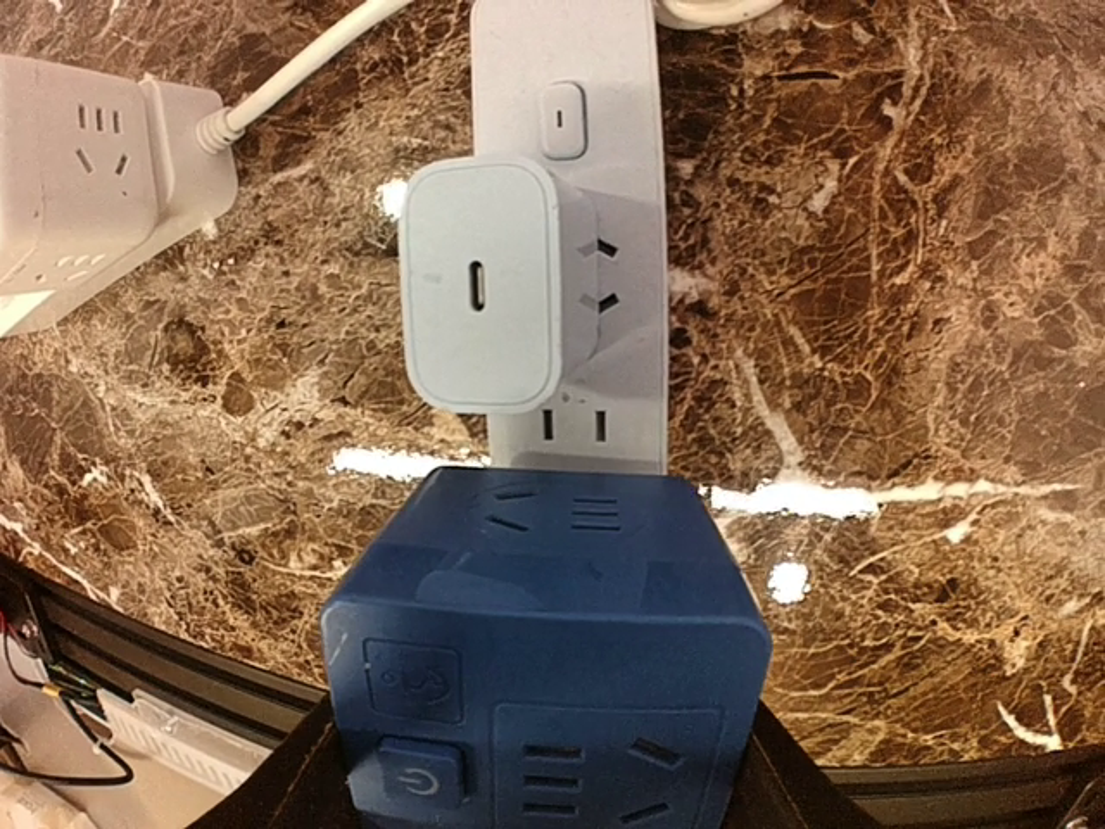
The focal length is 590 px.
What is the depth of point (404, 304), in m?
0.097
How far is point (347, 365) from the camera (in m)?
0.182
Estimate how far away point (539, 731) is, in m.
0.072
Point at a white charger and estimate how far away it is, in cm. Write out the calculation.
Location: (496, 237)
Endpoints: (496, 157), (501, 413)
Apparent size = sqrt((501 - 496)**2 + (413 - 157)**2) = 256 px
Physical size ~ 4.1 cm
Depth = focal length * physical size / apparent size = 590 * 4.1 / 256 = 9.4 cm
